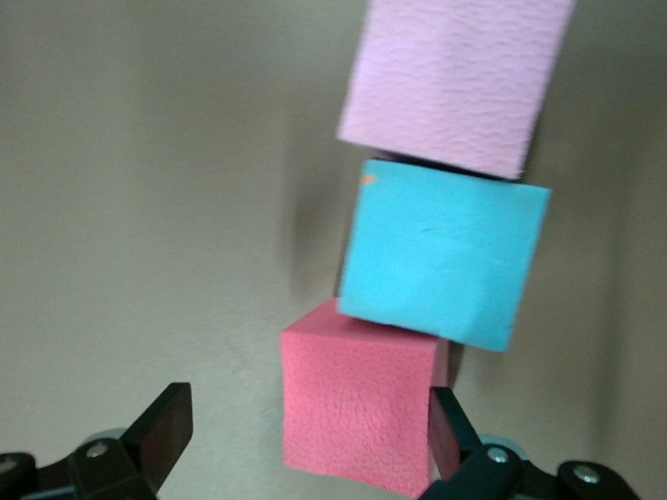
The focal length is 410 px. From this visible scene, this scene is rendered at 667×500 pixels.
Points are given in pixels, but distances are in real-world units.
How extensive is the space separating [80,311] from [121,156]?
91 millimetres

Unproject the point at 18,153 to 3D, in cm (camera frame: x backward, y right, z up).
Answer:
(-21.4, -17.0, 5.4)

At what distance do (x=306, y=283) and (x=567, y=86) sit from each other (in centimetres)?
15.2

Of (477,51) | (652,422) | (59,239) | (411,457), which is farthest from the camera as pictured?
(59,239)

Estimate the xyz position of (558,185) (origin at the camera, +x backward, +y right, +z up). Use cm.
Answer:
(-18.6, 10.3, 3.2)

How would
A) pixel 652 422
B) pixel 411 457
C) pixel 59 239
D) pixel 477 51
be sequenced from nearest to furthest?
pixel 477 51 → pixel 411 457 → pixel 652 422 → pixel 59 239

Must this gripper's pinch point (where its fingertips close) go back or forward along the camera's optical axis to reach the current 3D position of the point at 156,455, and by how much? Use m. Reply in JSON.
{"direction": "back", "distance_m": 0.042}

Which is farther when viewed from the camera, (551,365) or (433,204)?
(551,365)

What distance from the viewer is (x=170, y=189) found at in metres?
0.209

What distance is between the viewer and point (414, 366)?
14.3 centimetres

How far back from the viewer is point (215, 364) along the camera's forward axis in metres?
0.223

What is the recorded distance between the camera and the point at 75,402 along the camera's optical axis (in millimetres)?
237

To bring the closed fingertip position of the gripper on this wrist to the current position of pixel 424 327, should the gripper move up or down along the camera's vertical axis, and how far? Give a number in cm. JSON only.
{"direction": "up", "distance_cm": 3.6}

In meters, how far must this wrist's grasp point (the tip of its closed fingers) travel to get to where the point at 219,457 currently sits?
0.106

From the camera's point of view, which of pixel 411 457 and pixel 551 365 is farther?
pixel 551 365

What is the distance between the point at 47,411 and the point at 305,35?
259mm

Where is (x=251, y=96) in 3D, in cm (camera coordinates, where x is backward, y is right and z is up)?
(-19.7, -4.2, 7.7)

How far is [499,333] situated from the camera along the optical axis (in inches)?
5.51

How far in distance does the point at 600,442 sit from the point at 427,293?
5.68 inches

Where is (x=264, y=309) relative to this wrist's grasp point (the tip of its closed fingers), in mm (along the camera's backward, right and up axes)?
(-51, -28, 33)

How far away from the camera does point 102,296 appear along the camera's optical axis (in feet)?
0.733

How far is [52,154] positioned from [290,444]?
0.192 metres

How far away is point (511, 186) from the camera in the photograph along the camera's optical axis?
134 mm

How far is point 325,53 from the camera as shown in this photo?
19.0 centimetres

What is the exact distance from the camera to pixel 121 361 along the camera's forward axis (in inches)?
9.02

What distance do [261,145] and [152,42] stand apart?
0.073 m

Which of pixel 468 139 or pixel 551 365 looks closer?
pixel 468 139
